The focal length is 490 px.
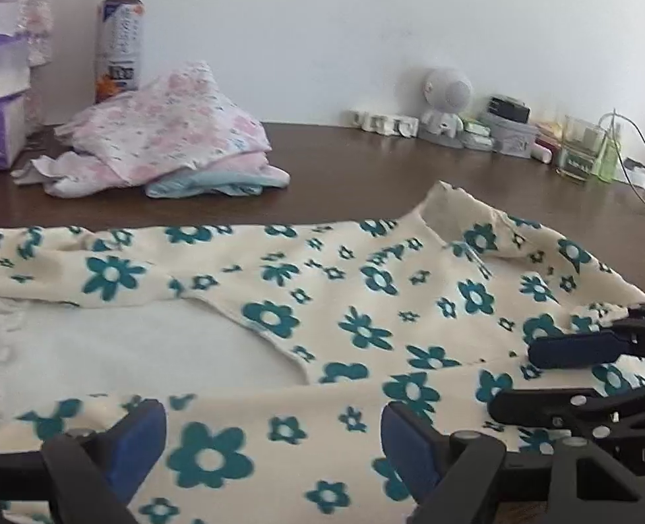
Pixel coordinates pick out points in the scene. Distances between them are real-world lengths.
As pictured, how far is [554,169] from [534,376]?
2.318 ft

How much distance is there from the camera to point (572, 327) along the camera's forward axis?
0.289 m

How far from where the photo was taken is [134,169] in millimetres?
397

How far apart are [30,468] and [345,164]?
538 mm

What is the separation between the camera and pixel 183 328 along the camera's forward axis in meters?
0.246

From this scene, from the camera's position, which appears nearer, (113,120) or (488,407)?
(488,407)

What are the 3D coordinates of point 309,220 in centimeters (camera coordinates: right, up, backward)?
(-1.0, 3.4, -40.7)

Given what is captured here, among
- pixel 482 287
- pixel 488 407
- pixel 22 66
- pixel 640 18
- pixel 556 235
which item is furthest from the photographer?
pixel 640 18

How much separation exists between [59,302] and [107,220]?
13.0cm

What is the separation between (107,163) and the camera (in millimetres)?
391

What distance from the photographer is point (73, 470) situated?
0.074m

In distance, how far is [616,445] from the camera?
14.8 cm

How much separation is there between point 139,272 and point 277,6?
1.870ft

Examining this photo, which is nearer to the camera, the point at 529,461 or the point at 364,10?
the point at 529,461

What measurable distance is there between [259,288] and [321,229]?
0.323 ft

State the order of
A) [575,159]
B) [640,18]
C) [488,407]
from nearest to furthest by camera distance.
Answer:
[488,407] → [575,159] → [640,18]

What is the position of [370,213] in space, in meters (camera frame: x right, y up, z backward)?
(0.044, 0.045, -0.446)

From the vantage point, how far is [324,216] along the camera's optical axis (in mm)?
421

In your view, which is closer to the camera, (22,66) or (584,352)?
(584,352)

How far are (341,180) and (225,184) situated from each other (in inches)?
5.86

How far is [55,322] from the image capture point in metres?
0.225

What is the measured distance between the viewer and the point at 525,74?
0.880m

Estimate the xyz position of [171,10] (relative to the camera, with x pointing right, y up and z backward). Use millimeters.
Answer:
(-206, 364, -612)
